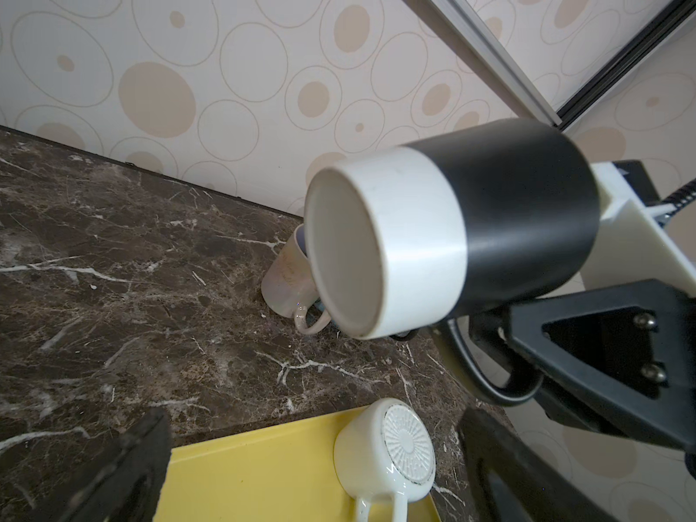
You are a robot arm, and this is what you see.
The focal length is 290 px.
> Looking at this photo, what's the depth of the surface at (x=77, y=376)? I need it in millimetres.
Approx. 247 millimetres
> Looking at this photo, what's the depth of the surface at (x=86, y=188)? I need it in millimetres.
Approx. 365 millimetres
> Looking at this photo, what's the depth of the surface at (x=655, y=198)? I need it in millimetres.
Approx. 188 millimetres
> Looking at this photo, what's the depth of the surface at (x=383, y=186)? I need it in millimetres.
Approx. 100 millimetres
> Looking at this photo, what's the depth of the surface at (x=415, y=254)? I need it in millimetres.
Approx. 99 millimetres
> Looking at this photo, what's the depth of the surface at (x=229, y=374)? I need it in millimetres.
Approx. 339 millimetres
